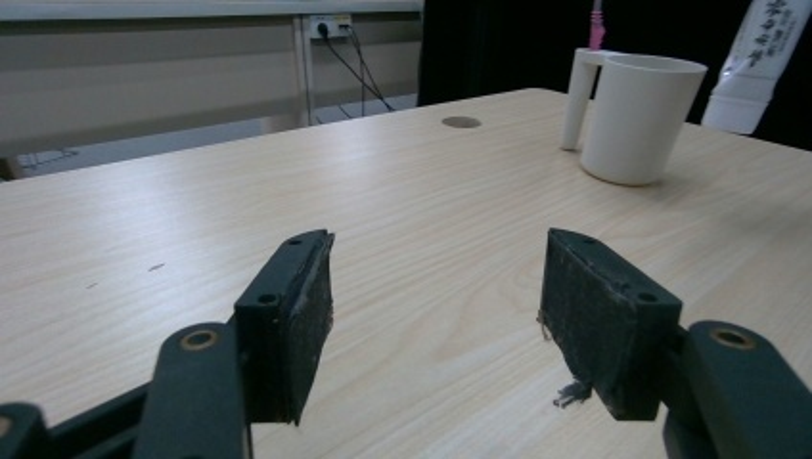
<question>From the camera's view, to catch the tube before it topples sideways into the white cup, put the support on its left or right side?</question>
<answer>left</answer>
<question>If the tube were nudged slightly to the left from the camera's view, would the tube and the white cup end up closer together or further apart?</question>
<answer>closer together</answer>
